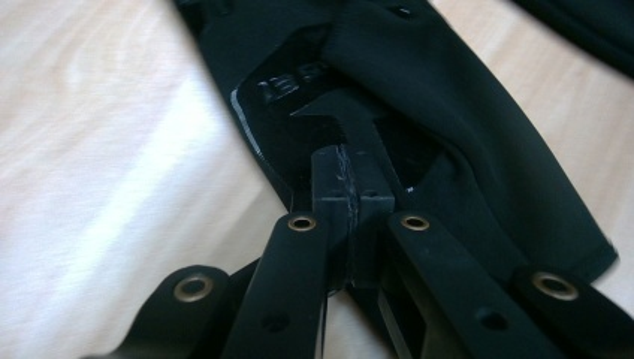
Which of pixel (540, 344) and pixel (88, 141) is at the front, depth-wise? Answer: Pixel (540, 344).
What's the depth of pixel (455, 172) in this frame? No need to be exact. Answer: 12 centimeters.
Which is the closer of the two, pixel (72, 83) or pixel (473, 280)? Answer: Pixel (473, 280).
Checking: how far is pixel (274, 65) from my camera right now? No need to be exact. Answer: 12 centimeters.
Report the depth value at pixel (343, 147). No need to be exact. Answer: 11 centimeters.
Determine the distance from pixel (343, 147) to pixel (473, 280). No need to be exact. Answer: 6 centimeters.
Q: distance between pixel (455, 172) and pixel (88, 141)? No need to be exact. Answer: 13 centimeters.
